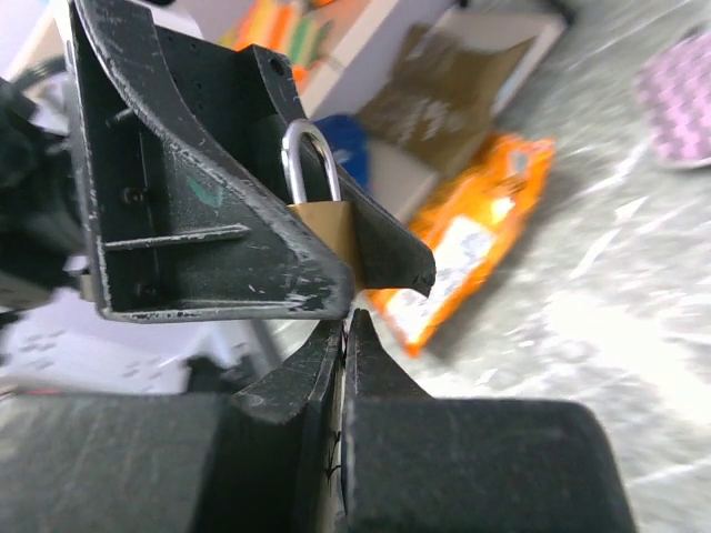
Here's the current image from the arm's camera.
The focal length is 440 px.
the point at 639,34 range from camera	48.9 cm
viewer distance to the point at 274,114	17.1 cm
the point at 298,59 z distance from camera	47.1 cm
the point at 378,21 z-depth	44.6 cm
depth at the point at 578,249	43.6 cm
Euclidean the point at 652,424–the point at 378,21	44.3 cm
